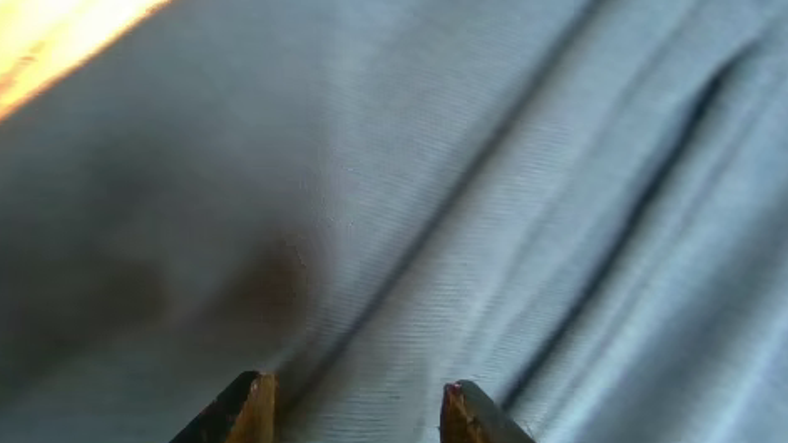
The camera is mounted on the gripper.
Gripper needs to face the cloth @ [480, 149]. What's the shift across and up/down? Answer in a sentence.
Answer: Centering the claw on the cloth @ [480, 149] means moving it 3.1 cm to the right and 2.5 cm up.
What is the depth value of the cloth @ [480, 149]? Answer in a sentence.
Answer: From the lens, the cloth @ [480, 149] is about 13.7 cm away.
